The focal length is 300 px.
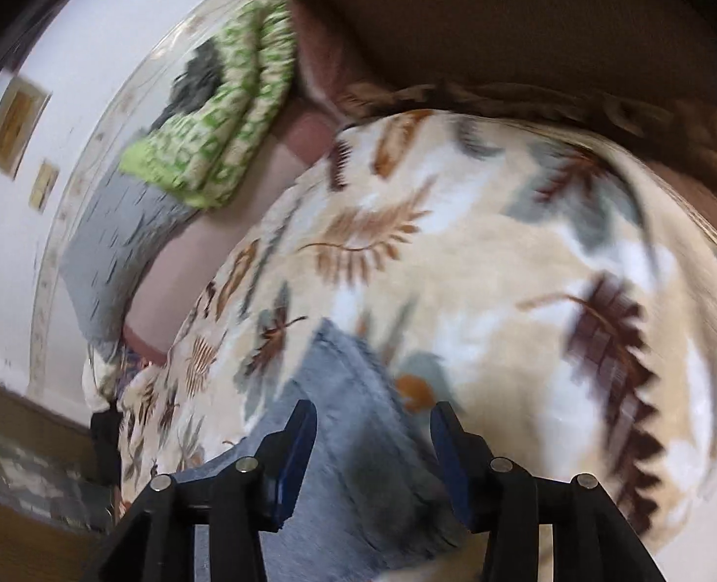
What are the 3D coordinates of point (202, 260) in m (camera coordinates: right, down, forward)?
(-0.368, -0.080, 0.643)

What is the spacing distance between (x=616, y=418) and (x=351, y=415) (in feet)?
0.568

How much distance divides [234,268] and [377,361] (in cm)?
46.8

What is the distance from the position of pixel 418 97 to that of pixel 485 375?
41.3 centimetres

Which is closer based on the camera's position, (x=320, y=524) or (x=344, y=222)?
(x=320, y=524)

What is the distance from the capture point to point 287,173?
0.605 metres

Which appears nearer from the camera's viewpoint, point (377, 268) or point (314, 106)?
point (377, 268)

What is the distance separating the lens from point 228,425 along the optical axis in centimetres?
34.3

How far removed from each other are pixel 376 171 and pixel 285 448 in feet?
1.247

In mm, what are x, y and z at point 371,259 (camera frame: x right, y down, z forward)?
(13, -32, 307)

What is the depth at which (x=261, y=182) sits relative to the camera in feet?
1.961

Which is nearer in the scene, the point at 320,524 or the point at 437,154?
the point at 320,524

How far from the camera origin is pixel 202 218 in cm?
60.1

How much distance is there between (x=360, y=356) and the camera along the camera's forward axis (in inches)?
8.53

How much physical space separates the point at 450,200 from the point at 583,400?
0.214m

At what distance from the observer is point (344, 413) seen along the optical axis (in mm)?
207

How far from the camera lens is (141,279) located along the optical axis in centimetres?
63.8

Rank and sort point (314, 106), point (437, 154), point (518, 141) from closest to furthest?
1. point (518, 141)
2. point (437, 154)
3. point (314, 106)

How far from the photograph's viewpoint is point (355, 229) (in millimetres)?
354

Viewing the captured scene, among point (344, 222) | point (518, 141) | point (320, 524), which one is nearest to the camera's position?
point (320, 524)

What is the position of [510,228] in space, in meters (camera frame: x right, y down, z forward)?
(0.117, -0.052, 0.211)

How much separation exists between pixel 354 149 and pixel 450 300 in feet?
1.284

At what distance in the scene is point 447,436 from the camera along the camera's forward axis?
3.45 inches
